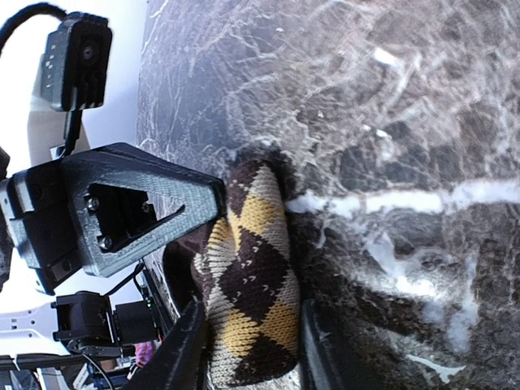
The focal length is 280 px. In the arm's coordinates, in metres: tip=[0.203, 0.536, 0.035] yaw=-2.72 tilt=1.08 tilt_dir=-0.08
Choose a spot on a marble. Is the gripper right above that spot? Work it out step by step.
Marble: pixel (382, 105)
Going straight down, the gripper lands at: (300, 319)
Offset right in the image ≈ 0.040 m
Offset up in the image ≈ 0.076 m
Image right, in the arm's axes = (cos(yaw), sin(yaw)) = (cos(-2.72), sin(-2.72)) = (-0.912, -0.409)
Image up, in the arm's axes = (-sin(yaw), cos(yaw)) = (0.409, -0.912)
Move = offset right × image right + offset up × image up = 0.040 × (-0.912, -0.409) + 0.076 × (0.409, -0.912) = (-0.005, -0.086) m
Goal = tip + move = (0.203, 0.536) + (-0.005, -0.086) = (0.198, 0.450) m
Length of the move = √((-0.005)² + (-0.086)²) = 0.086 m
Lined up (within 0.02 m)? 0.086 ≥ 0.02, so no
